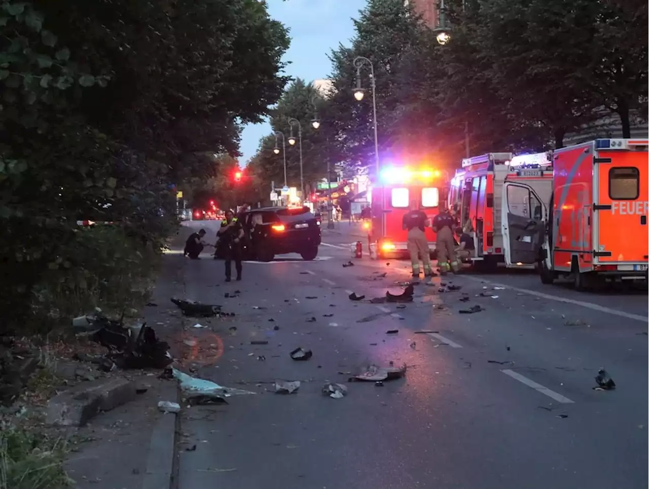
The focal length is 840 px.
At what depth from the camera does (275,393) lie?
8648 mm

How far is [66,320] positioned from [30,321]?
9.43ft

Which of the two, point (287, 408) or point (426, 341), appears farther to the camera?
point (426, 341)

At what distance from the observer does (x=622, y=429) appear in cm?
695

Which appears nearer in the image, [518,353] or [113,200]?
[113,200]

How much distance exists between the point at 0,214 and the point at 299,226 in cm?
2377

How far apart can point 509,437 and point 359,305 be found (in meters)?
9.13

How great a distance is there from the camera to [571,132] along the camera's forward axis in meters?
30.5

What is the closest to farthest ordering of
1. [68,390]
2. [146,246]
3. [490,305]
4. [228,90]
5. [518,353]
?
1. [68,390]
2. [518,353]
3. [490,305]
4. [146,246]
5. [228,90]

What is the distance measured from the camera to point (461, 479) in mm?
5707

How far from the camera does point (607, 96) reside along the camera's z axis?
25203 millimetres

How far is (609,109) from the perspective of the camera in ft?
88.9

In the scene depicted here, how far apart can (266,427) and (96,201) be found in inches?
93.9

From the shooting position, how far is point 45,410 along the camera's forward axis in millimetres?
6793

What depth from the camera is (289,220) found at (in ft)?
95.5

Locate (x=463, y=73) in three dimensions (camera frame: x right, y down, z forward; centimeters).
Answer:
(495, -607, 2997)

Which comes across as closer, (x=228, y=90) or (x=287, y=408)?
(x=287, y=408)

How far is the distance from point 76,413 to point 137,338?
10.4 feet

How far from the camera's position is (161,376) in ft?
29.8

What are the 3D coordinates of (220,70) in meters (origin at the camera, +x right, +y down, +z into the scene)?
(-2.28, -3.83, 18.55)

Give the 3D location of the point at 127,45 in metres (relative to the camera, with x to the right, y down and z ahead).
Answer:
(-1.67, -1.67, 7.12)

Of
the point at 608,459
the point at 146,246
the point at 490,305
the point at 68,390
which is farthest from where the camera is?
the point at 146,246

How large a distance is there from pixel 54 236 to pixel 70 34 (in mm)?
1672
